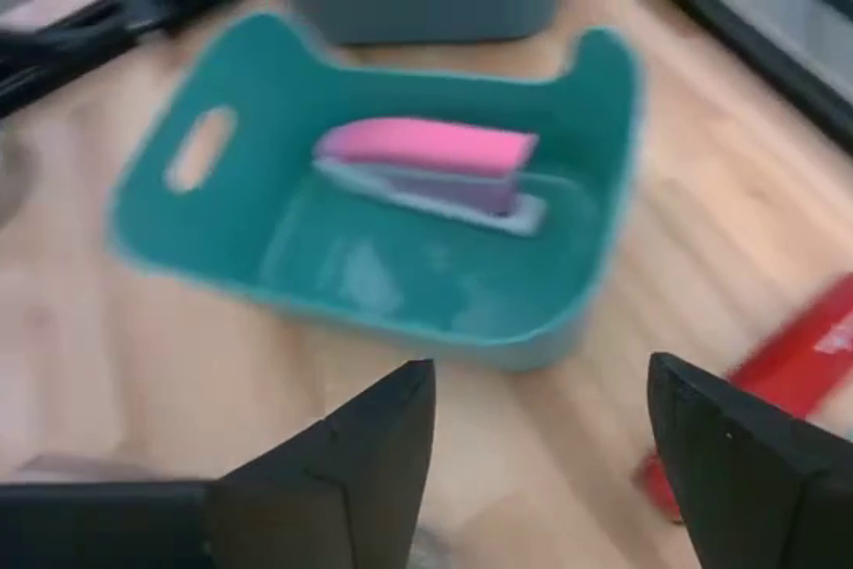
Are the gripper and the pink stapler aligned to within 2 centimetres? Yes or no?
No
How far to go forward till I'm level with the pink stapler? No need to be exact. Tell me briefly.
Roughly 22 centimetres.
